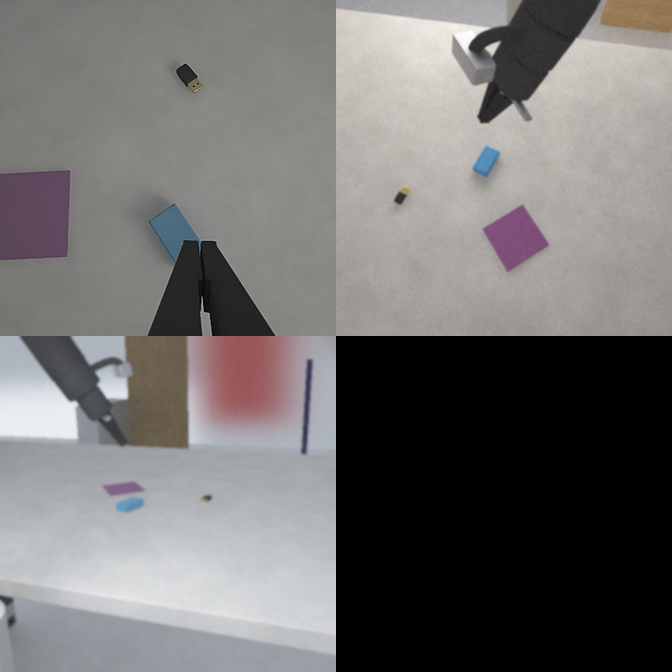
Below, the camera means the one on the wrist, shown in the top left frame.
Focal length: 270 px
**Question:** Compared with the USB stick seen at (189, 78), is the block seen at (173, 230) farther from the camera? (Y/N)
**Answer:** N.

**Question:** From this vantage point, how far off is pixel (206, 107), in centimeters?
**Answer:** About 28.0 cm.

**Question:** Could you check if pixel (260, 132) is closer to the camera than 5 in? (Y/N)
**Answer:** N.

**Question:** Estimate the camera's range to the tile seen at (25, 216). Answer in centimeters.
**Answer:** About 25.3 cm.

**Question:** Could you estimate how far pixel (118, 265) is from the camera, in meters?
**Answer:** About 0.245 m.

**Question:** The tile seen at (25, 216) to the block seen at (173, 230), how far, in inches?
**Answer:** About 5.5 in.

